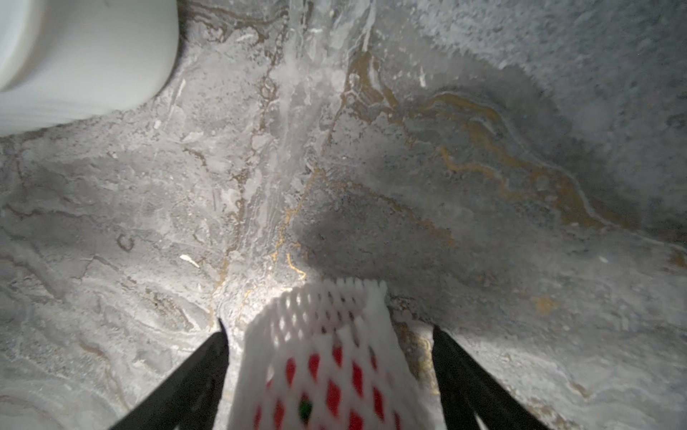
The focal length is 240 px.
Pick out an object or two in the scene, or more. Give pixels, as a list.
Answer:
- netted apple (320,358)

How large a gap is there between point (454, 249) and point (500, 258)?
19 mm

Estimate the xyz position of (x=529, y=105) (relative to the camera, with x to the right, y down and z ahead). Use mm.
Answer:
(81, -40, 99)

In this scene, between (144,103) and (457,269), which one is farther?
(144,103)

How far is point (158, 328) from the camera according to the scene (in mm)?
161

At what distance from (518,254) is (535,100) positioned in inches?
2.38

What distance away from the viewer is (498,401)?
0.207ft

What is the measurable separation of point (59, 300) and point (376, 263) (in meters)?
0.241

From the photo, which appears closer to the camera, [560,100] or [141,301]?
[560,100]

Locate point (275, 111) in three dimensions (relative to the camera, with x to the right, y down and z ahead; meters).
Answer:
(-0.030, -0.048, 0.126)

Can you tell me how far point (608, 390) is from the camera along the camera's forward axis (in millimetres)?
103

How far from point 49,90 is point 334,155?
0.121m

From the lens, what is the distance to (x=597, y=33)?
0.092 meters

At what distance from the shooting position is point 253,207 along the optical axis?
135 mm

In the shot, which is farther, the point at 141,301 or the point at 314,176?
the point at 141,301

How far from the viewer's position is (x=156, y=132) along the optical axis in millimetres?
145

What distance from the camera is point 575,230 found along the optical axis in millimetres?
100

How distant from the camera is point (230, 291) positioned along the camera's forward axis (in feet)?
0.472
